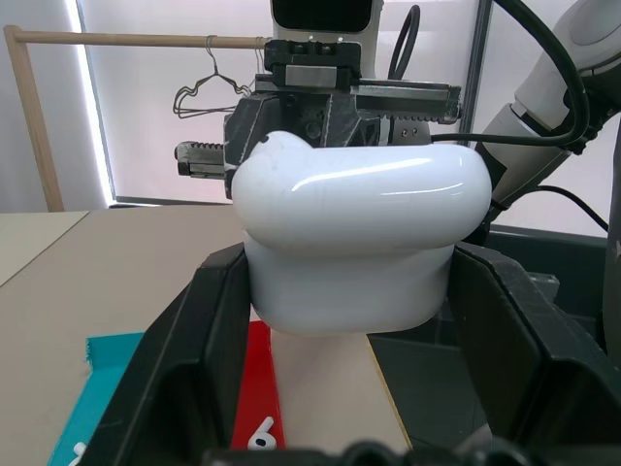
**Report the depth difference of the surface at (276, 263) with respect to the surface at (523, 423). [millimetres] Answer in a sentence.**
The difference in camera distance, the surface at (276, 263) minus the surface at (523, 423), is 22 millimetres.

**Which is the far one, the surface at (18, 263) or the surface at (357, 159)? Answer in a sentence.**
For the surface at (18, 263) versus the surface at (357, 159), the deeper object is the surface at (18, 263).

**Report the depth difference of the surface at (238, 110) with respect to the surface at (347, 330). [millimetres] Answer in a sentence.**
The depth offset of the surface at (238, 110) relative to the surface at (347, 330) is 28 millimetres.

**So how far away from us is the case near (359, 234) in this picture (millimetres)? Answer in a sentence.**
The case near (359, 234) lies at roughly 74 millimetres from the camera.

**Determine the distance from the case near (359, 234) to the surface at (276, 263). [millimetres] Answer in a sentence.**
The Euclidean distance from the case near (359, 234) to the surface at (276, 263) measures 23 millimetres.

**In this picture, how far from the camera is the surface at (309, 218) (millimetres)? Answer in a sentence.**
Along the camera's viewing axis, the surface at (309, 218) is 72 millimetres out.

